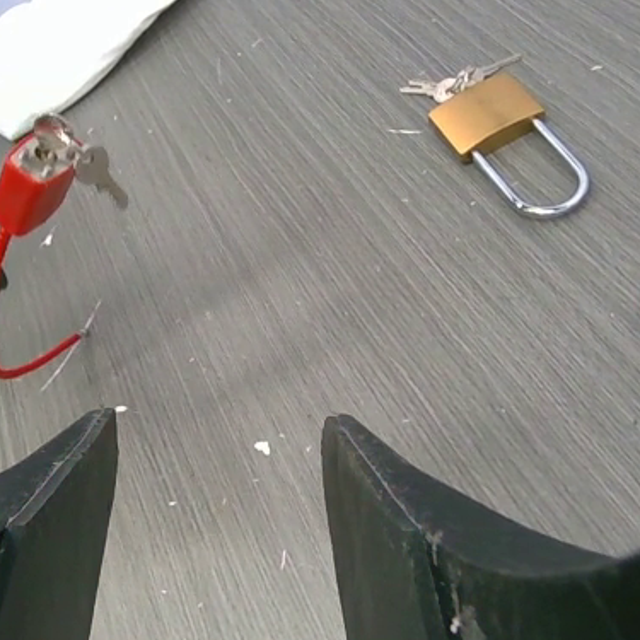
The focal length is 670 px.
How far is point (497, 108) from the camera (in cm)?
41.8
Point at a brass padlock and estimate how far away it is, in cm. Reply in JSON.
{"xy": [494, 111], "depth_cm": 41.8}
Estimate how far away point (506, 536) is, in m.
0.08
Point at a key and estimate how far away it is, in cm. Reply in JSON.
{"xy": [91, 168], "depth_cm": 24.8}
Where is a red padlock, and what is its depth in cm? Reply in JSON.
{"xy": [38, 174], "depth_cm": 23.7}
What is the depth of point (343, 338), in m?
0.40
